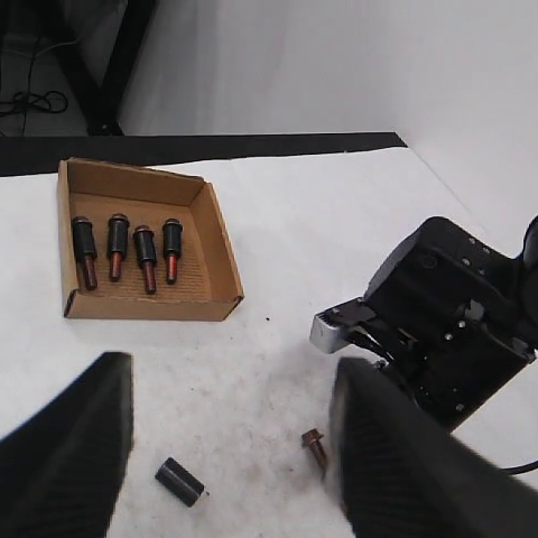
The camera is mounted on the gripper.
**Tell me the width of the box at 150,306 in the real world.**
15.9 cm

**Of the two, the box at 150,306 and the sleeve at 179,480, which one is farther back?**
the box

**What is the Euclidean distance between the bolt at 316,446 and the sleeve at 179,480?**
13.1 cm

